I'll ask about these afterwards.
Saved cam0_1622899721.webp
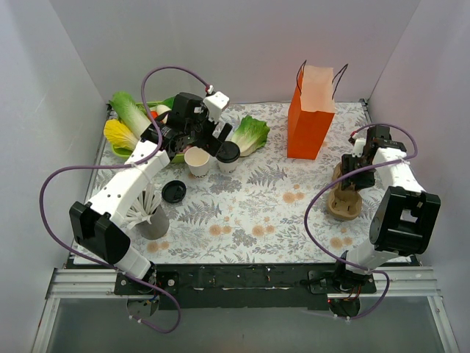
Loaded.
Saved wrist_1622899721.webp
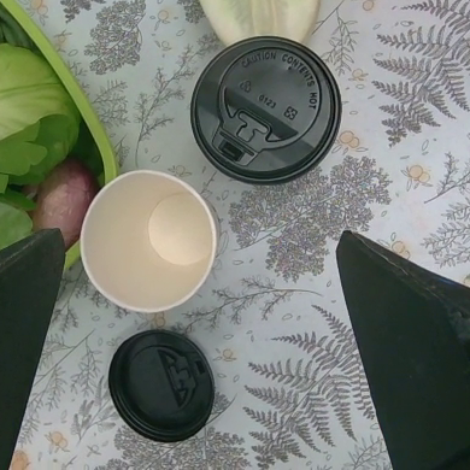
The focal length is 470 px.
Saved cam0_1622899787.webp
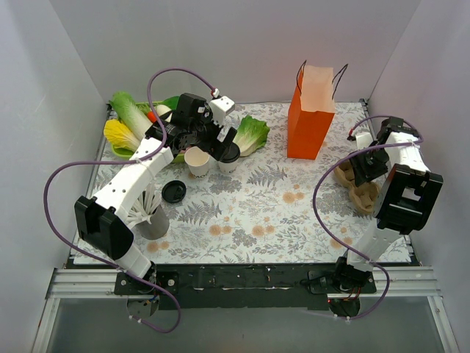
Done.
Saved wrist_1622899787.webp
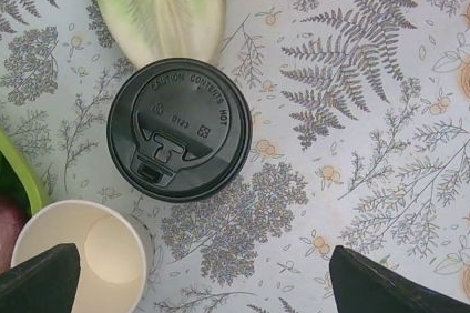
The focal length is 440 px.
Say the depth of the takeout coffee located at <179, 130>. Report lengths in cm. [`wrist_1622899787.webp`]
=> About 26.2 cm
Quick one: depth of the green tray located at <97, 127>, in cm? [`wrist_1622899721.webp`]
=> About 33.3 cm
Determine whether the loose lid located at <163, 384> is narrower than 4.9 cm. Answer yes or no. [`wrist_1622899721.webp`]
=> No
